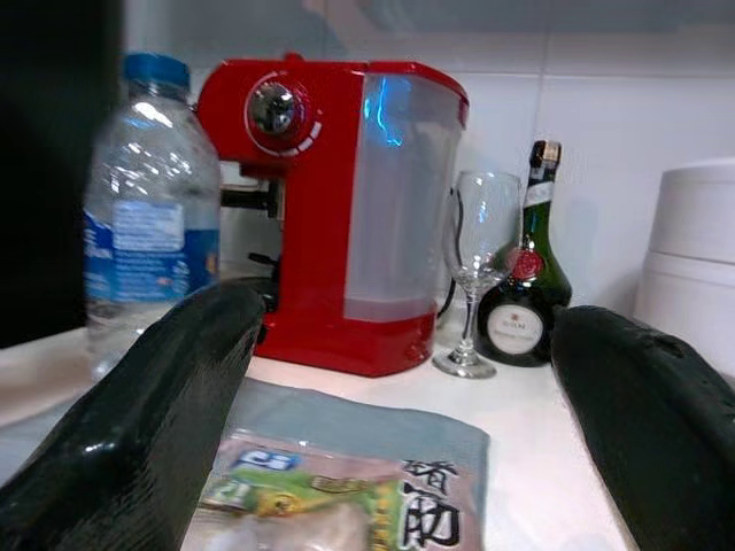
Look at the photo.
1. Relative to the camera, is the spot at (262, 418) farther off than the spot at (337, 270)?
nope
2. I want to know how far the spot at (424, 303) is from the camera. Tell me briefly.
In camera coordinates, the spot at (424, 303) has a depth of 46.3 centimeters.
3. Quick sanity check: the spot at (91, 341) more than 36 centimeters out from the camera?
nope
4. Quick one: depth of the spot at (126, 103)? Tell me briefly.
The camera is separated from the spot at (126, 103) by 22.2 centimeters.
